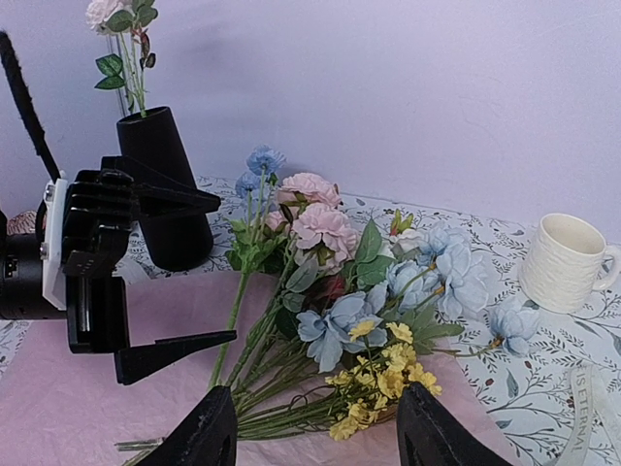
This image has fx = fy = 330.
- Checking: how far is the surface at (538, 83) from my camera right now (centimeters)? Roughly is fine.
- 36 centimetres.
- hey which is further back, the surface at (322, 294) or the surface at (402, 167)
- The surface at (402, 167).
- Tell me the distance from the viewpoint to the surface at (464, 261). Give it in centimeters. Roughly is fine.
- 27 centimetres.
